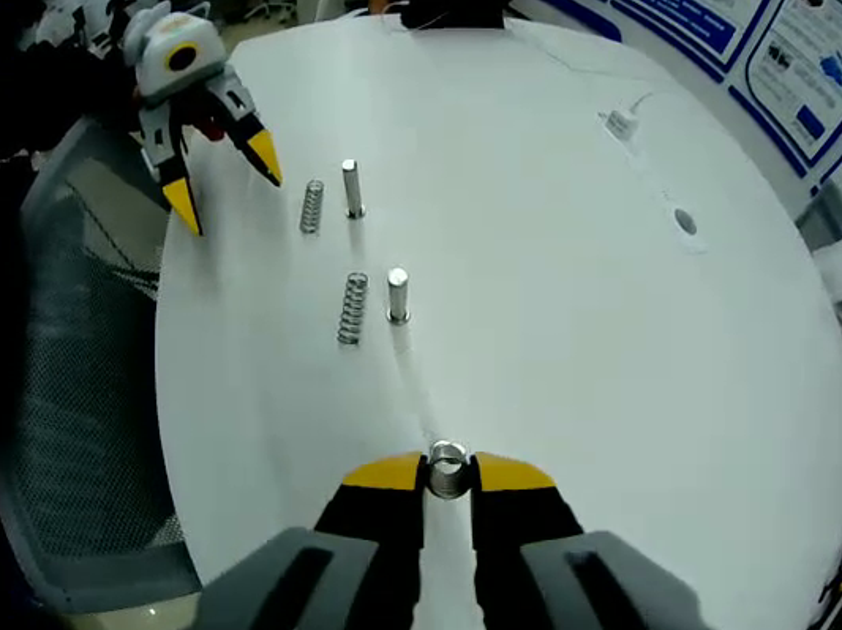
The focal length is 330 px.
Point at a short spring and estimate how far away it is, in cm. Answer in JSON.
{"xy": [354, 303], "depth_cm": 23.8}
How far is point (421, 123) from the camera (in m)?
0.343
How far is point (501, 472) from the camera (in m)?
0.088
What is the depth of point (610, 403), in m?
0.233
